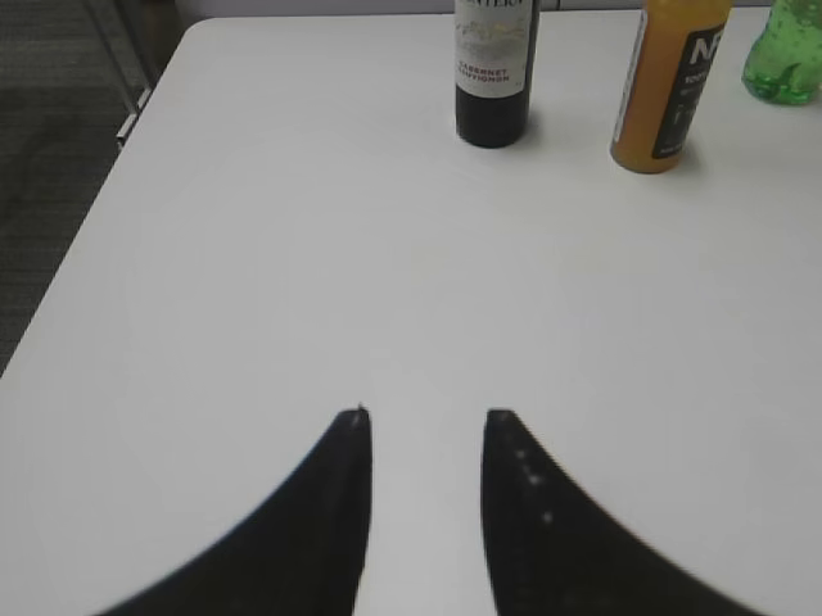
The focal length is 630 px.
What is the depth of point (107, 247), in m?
0.497
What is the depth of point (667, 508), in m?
0.333
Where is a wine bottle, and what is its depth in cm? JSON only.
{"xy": [495, 71], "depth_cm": 48.3}
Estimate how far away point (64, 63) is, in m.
2.104
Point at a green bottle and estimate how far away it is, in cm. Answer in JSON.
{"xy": [784, 50], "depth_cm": 51.5}
